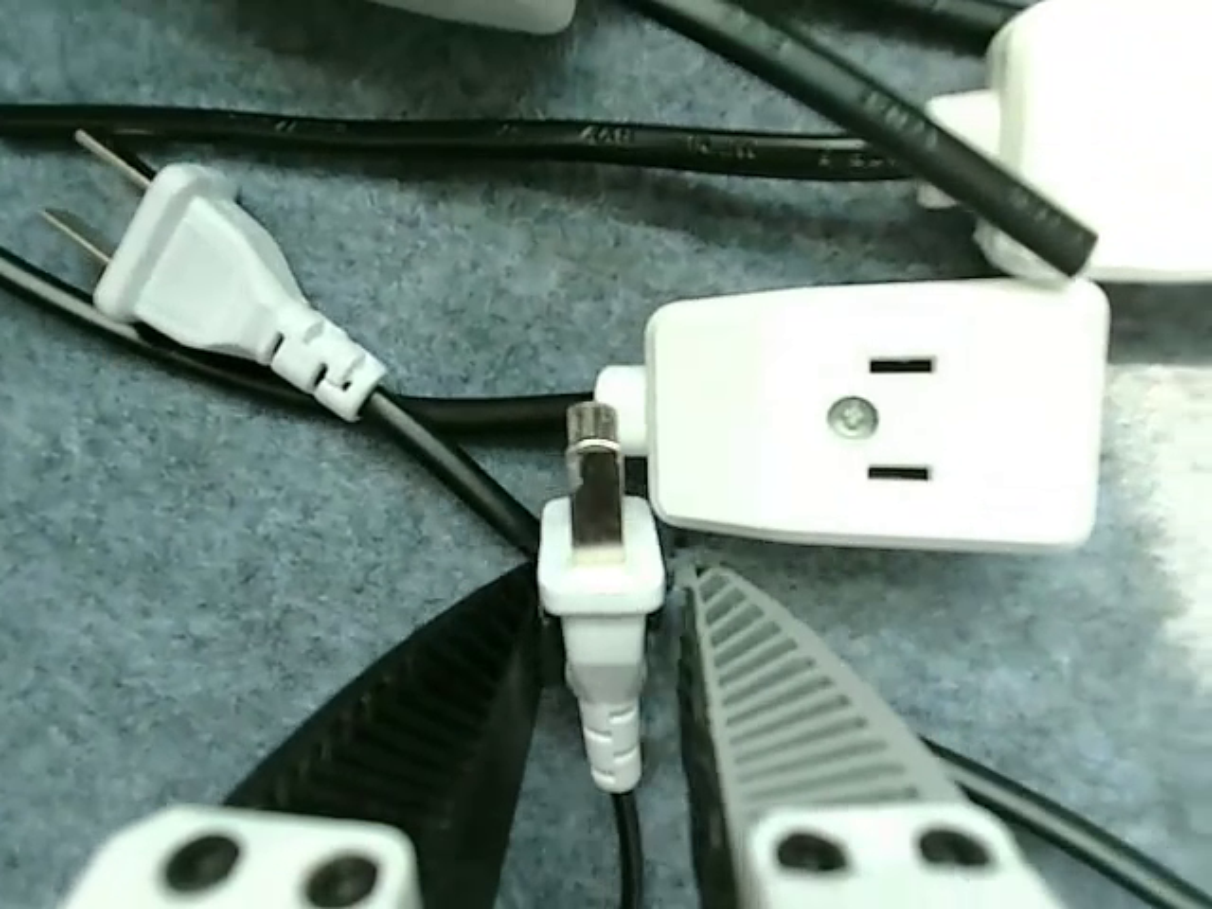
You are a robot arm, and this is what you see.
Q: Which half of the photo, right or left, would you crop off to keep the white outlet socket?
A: left
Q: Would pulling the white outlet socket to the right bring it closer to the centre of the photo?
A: no
